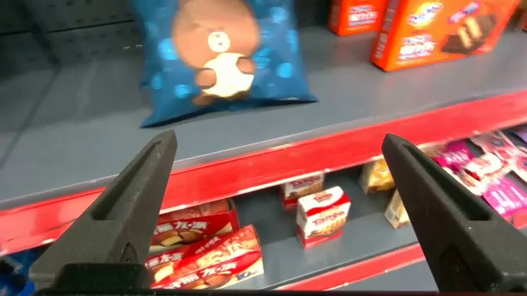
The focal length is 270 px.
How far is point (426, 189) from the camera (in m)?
0.09
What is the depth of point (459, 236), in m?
0.07
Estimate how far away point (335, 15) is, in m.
0.45
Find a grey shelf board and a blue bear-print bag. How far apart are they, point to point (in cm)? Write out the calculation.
Grey shelf board: at (81, 140), depth ~ 30.7 cm
Blue bear-print bag: at (224, 65), depth ~ 27.3 cm
Offset across the image ~ 18.5 cm
Depth offset = 30.7 - 27.3 = 3.4 cm
Distance = sqrt(offset across the image**2 + depth offset**2) = sqrt(18.5**2 + 3.4**2) = 18.8 cm
